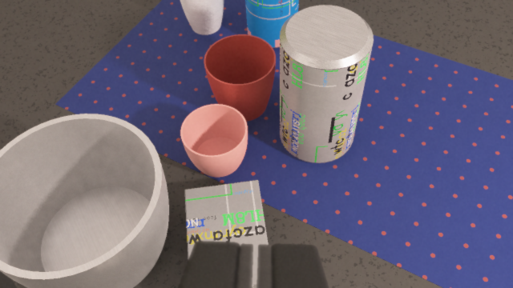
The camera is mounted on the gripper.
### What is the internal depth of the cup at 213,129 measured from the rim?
3.7 centimetres

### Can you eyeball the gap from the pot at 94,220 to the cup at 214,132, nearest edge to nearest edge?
3.1 centimetres

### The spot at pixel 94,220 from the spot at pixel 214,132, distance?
12.6 centimetres

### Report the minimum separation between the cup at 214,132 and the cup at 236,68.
0.9 centimetres

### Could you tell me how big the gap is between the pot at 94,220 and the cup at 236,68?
8.5 centimetres

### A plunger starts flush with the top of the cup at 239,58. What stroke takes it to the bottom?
5.6 centimetres

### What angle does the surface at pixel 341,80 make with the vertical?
0°

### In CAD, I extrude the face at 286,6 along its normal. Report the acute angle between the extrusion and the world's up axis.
90°

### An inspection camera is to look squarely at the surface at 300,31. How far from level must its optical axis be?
90°

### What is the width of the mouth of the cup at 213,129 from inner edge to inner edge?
5.2 centimetres

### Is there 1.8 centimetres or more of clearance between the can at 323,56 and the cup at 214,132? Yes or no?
yes

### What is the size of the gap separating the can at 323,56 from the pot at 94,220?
10.7 centimetres

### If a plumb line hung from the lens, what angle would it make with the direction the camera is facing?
36°

